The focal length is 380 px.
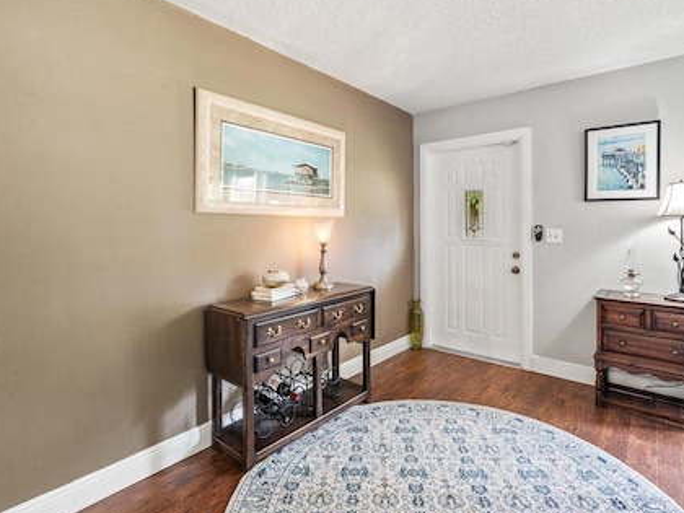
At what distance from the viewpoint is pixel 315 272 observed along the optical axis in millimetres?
2885

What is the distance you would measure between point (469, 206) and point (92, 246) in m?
3.03

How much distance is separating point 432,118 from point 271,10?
2.16m

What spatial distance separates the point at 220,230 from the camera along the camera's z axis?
89.7 inches

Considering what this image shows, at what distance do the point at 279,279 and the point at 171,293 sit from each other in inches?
23.2

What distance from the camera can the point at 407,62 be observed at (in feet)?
8.85

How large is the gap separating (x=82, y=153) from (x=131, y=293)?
0.68m

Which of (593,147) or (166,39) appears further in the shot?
(593,147)

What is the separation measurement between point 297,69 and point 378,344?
239cm

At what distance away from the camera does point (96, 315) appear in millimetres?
1808

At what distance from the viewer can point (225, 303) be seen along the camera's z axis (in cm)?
222

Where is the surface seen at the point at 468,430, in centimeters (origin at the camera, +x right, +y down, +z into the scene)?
(76, 103, 227)

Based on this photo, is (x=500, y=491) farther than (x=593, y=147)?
No

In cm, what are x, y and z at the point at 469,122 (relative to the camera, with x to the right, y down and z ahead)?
(121, -127, 352)

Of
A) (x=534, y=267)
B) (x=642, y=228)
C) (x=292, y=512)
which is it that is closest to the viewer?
(x=292, y=512)

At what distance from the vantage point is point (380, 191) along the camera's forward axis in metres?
3.49

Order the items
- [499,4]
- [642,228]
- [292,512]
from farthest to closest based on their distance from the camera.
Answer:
[642,228], [499,4], [292,512]

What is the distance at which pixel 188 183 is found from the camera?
2114 mm

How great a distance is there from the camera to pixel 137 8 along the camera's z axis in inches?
74.7

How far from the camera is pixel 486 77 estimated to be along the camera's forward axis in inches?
116

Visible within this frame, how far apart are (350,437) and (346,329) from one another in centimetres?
62

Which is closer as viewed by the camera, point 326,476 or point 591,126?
point 326,476

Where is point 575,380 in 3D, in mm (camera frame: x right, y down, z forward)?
(1884, 988, 3023)
